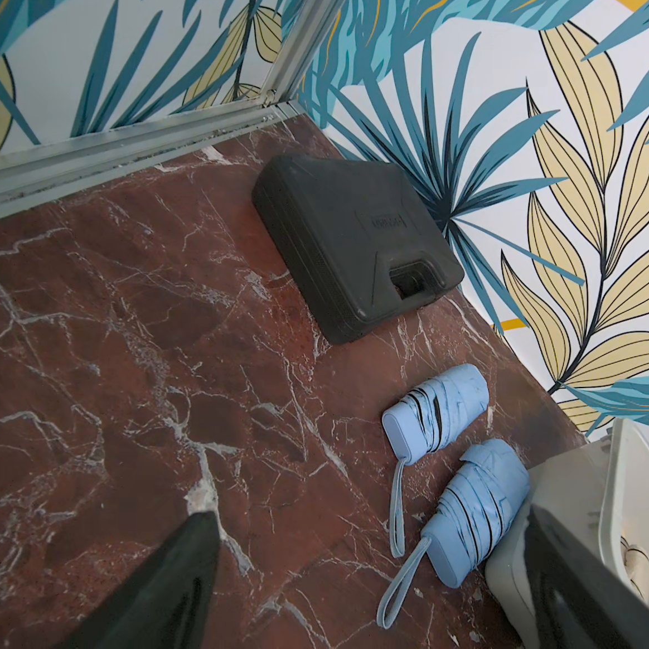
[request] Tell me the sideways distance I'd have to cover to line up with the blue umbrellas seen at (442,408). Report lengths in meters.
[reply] Maybe 0.079 m right.
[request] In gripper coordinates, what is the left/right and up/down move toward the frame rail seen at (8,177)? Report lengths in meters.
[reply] Shift 0.276 m left and 0.045 m up.
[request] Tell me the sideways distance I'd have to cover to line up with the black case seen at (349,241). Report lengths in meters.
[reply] Maybe 0.018 m left.
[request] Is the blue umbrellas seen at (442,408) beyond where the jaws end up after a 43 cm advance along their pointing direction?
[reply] Nope.
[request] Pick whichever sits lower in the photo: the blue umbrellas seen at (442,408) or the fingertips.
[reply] The fingertips are lower in the photo.
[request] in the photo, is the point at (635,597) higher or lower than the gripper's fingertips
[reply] In the photo, the point at (635,597) appears lower than the gripper's fingertips.
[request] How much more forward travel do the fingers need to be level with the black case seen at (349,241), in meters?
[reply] I'd say 0.310 m.
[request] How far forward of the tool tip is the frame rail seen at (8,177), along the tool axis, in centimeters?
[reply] The frame rail seen at (8,177): 23.9 cm.
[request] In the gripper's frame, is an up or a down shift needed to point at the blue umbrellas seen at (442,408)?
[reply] It's down in the gripper's frame.
